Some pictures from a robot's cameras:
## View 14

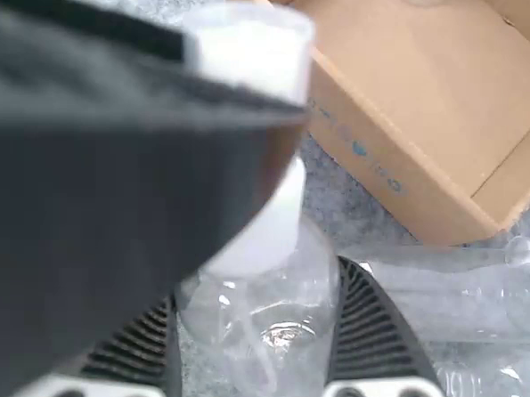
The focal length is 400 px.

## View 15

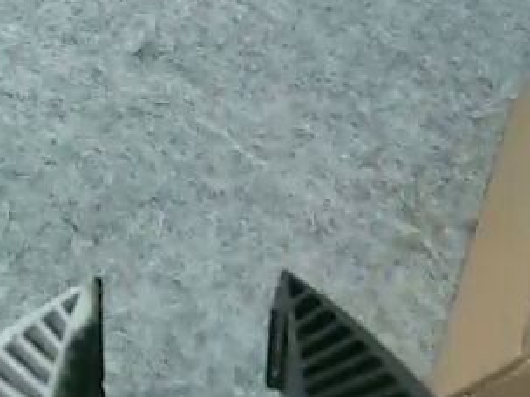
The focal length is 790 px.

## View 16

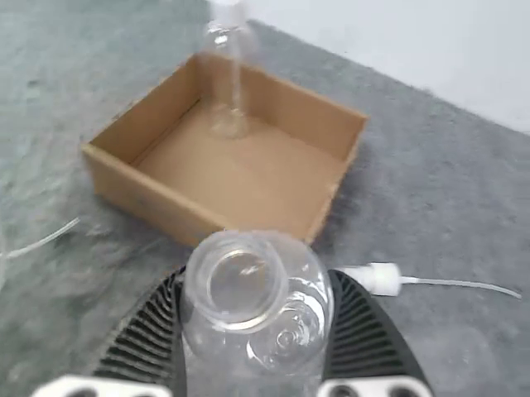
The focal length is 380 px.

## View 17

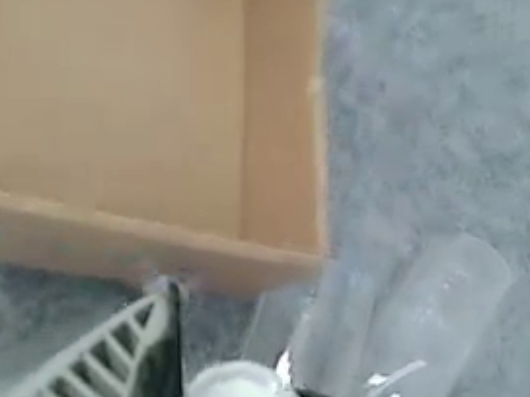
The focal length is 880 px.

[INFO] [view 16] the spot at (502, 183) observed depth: 32.9cm
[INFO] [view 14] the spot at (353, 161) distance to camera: 19.9cm
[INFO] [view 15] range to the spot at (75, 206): 21.8cm
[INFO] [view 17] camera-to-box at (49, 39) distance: 30.4cm
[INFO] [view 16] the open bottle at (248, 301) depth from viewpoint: 10.7cm
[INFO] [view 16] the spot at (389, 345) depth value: 8.6cm
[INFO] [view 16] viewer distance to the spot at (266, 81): 31.2cm
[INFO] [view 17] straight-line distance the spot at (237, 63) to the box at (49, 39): 7.4cm
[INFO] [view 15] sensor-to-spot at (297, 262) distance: 24.0cm
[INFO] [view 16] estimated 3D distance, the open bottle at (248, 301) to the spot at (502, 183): 31.2cm
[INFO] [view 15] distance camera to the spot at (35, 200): 21.4cm
